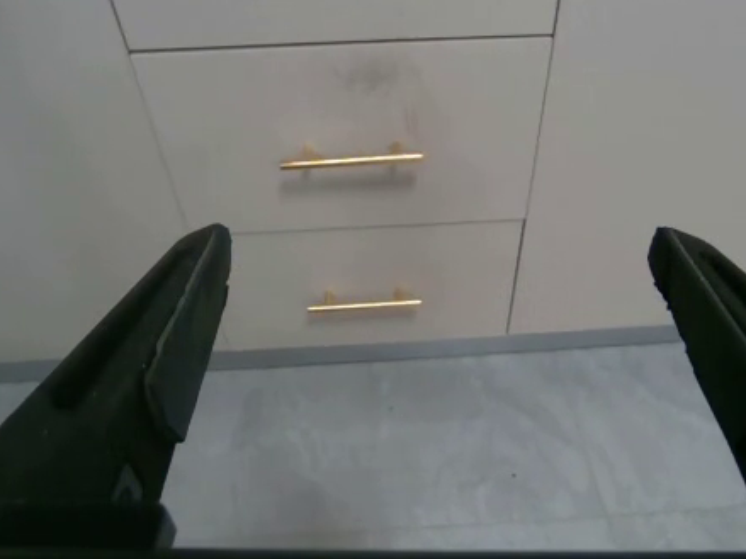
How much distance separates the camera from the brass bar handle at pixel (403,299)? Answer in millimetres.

680 millimetres

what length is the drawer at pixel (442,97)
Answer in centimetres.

35.5 centimetres

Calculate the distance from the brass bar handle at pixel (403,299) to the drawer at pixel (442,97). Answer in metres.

0.267 metres

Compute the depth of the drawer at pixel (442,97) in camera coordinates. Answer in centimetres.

50.4 centimetres

